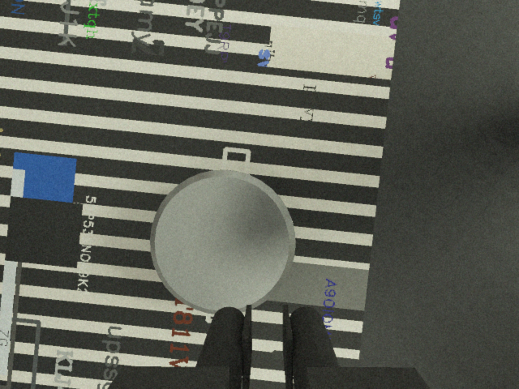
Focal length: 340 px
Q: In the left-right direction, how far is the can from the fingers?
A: left by 2.5 cm
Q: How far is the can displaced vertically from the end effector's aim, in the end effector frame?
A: up by 0.8 cm
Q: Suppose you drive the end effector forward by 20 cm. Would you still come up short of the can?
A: no
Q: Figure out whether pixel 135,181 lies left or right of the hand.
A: left
